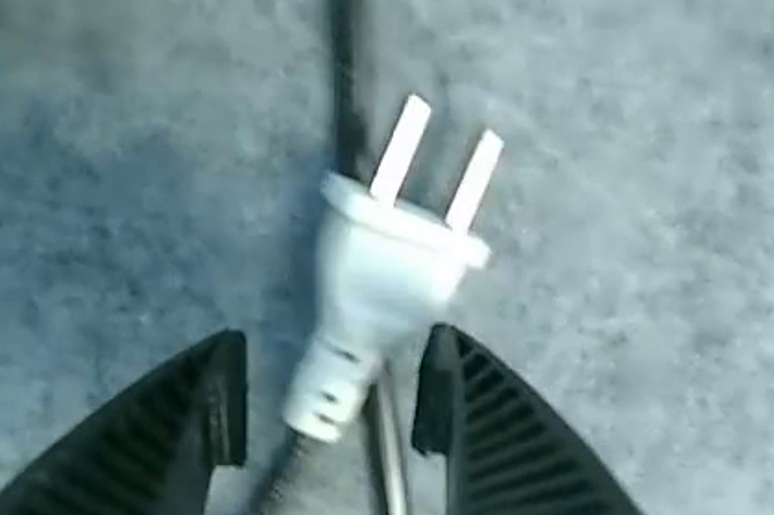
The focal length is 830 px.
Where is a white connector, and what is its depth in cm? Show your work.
Pixel: (394, 261)
Endpoints: (318, 260), (458, 284)
Span in the image = sqrt((458 - 318)**2 + (284 - 260)**2) = 142 px
Real span ~ 2.2 cm
Depth = focal length * real span / span in the image = 830 * 2.2 / 142 = 12.9 cm
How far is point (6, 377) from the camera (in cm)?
13.9
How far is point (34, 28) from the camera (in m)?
0.13
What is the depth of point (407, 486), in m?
0.14
